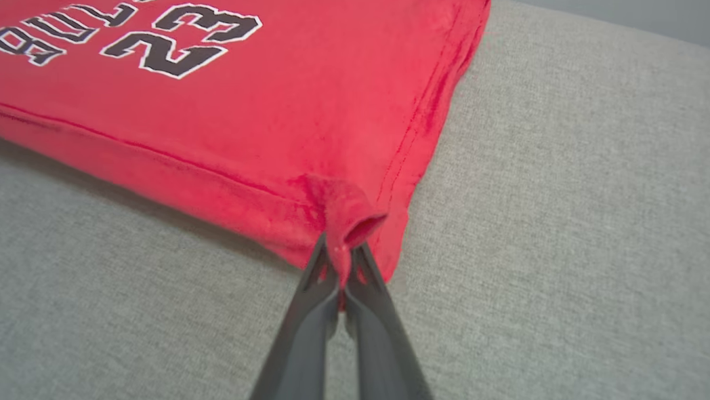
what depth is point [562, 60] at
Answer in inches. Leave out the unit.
9.3

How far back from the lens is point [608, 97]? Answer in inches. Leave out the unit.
8.5

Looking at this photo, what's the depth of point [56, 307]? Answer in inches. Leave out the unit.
5.5

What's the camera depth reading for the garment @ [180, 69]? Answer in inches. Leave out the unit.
7.9

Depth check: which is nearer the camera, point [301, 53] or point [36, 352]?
point [36, 352]

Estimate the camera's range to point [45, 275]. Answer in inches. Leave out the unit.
5.7

